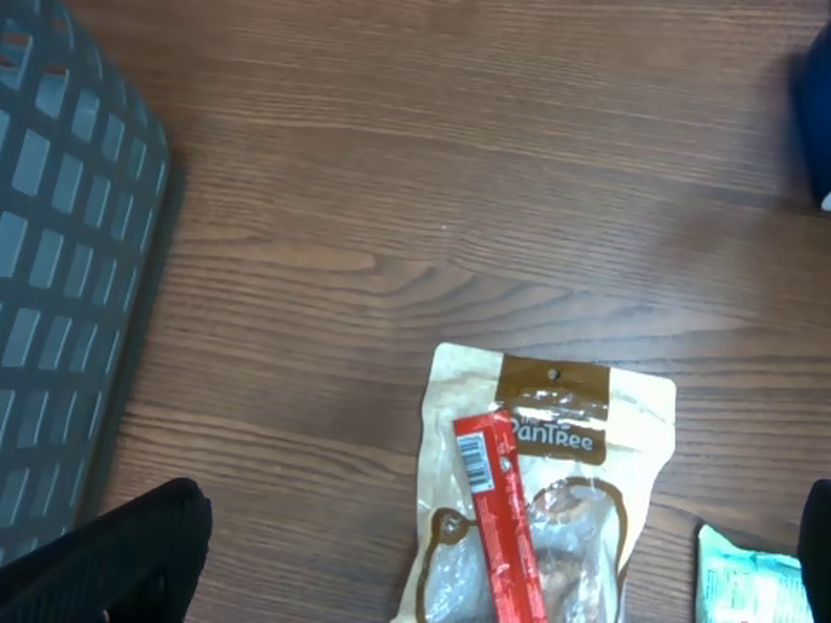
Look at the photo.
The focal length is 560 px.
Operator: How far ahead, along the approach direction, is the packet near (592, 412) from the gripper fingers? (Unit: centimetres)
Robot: 21.0 cm
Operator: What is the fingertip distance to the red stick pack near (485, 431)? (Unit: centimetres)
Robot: 23.3 cm
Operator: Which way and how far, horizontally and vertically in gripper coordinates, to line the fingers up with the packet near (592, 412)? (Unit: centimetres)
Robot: Right: 5.8 cm, then down: 13.3 cm
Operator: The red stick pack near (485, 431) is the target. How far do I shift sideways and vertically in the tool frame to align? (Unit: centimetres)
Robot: Left: 0.7 cm, then down: 13.3 cm
